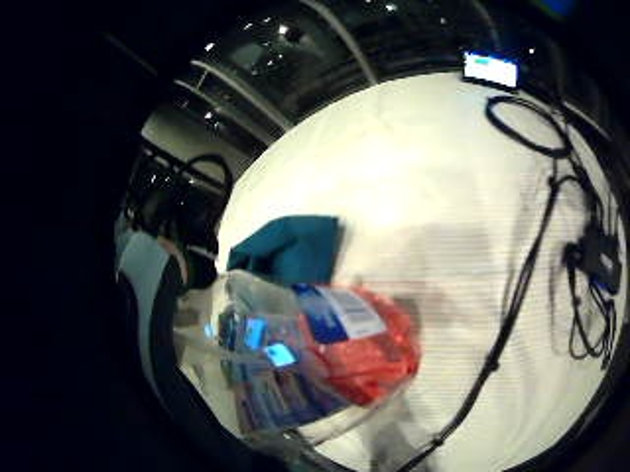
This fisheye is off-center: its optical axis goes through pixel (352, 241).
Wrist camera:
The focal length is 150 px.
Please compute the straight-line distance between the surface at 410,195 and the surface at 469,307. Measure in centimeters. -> Best guess: 13.7 centimeters.
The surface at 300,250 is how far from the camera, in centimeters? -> Its depth is about 22.5 centimeters.
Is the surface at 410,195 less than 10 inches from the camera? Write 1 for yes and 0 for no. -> 1
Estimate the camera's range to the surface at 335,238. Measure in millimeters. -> Its depth is about 198 millimeters.
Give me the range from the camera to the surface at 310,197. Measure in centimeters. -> About 26.9 centimeters from the camera.
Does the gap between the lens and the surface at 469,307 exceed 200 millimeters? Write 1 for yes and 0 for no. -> 0
